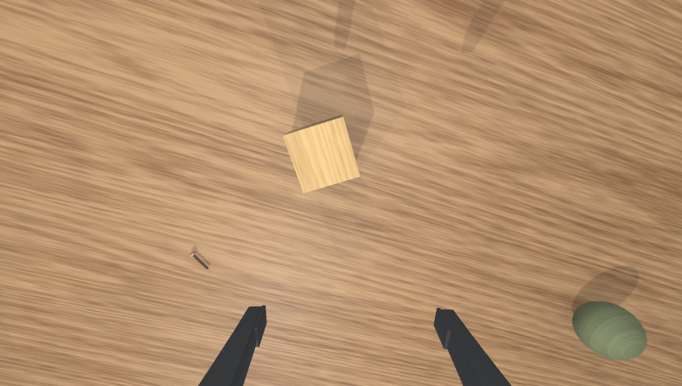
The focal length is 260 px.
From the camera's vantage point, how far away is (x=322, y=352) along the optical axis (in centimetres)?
32.2

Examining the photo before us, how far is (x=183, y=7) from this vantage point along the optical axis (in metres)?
0.207

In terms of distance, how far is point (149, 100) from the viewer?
8.95 inches

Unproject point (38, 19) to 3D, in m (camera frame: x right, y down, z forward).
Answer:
(-0.238, -0.136, 0.207)

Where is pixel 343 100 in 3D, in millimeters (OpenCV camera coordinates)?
(2, -81, 232)

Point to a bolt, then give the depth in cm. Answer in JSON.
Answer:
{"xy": [199, 260], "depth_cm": 27.3}

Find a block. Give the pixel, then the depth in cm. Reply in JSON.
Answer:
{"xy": [322, 153], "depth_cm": 19.9}

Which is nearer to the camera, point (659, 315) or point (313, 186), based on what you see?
point (313, 186)

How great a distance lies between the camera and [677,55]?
0.228m

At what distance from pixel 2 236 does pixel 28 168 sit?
0.278 feet

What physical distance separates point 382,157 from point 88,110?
0.861ft

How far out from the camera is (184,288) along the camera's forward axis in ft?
0.944

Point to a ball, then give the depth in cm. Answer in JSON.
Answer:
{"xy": [610, 330], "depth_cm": 26.5}

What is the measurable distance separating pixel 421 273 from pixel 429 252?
2.7 cm

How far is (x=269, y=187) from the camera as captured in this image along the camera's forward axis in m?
0.255

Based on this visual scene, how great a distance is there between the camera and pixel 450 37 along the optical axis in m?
0.219

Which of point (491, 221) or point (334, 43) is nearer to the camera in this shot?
point (334, 43)

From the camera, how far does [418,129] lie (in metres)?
0.241

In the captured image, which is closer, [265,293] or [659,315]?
[265,293]

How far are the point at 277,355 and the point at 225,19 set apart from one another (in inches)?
14.02
